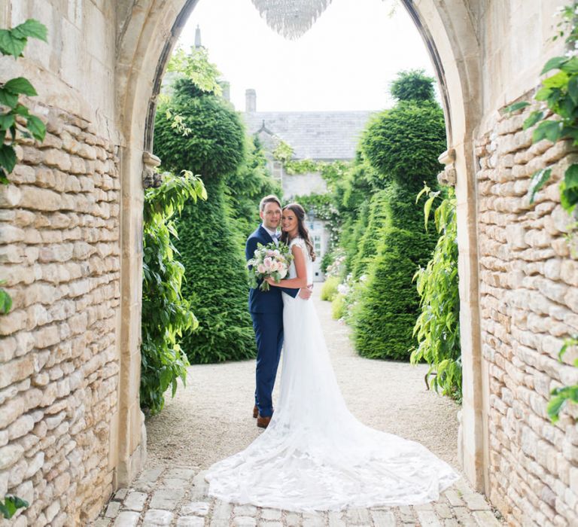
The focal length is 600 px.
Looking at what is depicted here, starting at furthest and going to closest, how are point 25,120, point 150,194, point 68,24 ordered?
point 150,194, point 68,24, point 25,120

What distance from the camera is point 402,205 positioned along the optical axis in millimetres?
8203

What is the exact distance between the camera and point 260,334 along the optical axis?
16.8ft

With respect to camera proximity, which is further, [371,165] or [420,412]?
[371,165]

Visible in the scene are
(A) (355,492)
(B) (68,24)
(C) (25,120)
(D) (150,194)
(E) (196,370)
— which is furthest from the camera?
(E) (196,370)

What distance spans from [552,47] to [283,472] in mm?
2891

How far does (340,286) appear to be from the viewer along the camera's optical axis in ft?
36.8

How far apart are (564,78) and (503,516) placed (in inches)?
92.3

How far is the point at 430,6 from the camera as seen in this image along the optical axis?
3721 mm

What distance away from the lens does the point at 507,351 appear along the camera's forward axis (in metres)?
3.10

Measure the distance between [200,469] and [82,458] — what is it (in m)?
1.23

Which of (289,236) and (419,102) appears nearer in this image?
(289,236)

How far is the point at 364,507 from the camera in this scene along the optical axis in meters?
3.44

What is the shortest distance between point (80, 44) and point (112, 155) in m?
0.68

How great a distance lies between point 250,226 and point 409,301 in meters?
3.01

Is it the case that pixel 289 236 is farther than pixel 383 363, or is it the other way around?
pixel 383 363

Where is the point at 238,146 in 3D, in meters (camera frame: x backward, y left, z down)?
(-8.34, 0.71, -1.64)

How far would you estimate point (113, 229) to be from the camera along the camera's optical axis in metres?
3.62

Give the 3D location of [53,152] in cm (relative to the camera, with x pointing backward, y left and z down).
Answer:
(-268, 106, -50)

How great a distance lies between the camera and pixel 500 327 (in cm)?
320

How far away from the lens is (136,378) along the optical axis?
13.2 feet

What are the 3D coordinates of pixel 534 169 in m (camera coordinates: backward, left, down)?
(-2.59, -1.07, -0.41)

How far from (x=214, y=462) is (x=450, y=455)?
1714 millimetres
